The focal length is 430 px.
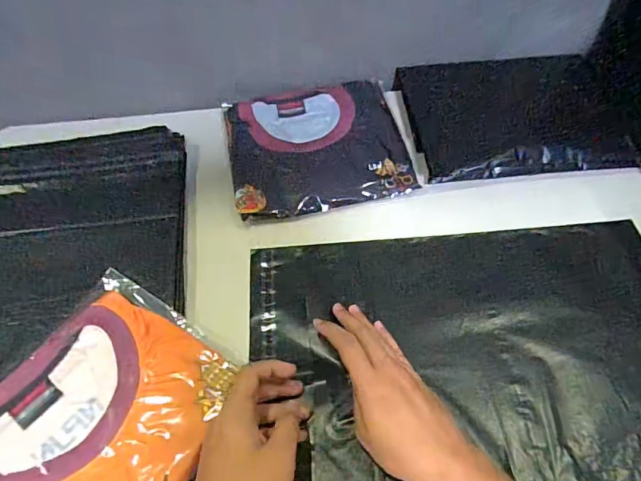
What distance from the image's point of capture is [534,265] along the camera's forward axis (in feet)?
1.666

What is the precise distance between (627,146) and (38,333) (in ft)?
2.414

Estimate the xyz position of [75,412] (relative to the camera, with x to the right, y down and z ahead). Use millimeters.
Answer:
(-222, 156, 390)

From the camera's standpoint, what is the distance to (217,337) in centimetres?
45.8

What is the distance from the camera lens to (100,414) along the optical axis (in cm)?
39.0

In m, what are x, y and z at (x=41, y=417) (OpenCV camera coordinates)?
(-0.251, 0.159, 0.387)

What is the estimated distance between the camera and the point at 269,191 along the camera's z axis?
21.73 inches

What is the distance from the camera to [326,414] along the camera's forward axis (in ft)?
1.360

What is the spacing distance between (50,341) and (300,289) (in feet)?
0.856

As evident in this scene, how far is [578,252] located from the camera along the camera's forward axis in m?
0.513

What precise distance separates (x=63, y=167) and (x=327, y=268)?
0.372m

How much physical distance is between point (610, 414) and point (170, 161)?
0.580m

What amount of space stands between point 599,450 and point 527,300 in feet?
0.506

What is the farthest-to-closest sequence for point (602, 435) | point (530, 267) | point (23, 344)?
point (530, 267), point (23, 344), point (602, 435)

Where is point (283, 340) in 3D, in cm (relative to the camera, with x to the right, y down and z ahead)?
(-3.9, 10.8, 46.4)

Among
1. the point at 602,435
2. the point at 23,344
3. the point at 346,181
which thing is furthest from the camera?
the point at 346,181

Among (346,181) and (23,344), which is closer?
(23,344)

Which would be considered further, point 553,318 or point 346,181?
point 346,181

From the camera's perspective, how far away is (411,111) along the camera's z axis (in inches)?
23.46

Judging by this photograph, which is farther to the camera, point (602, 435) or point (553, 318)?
point (553, 318)

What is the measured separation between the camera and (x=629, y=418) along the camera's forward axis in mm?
406

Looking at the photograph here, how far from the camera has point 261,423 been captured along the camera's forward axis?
40.0cm

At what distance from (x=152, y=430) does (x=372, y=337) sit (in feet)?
0.721
